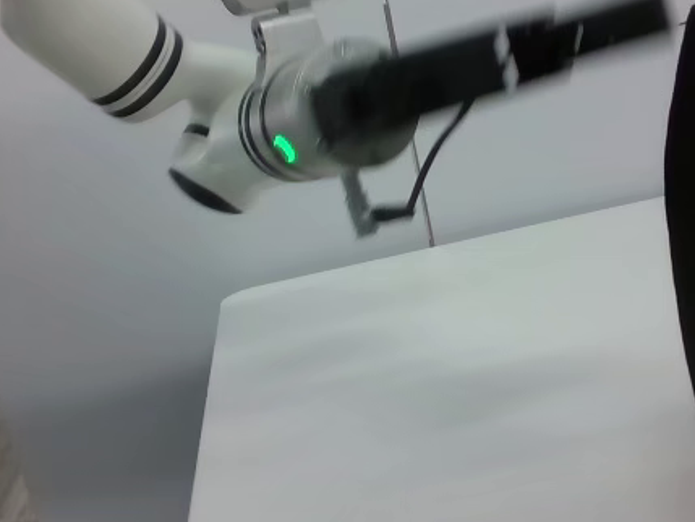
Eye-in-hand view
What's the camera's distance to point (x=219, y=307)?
Point (x=219, y=307) sits about 795mm away.

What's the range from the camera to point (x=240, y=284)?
Point (x=240, y=284) sits about 865mm away.

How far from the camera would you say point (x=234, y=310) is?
About 773mm.

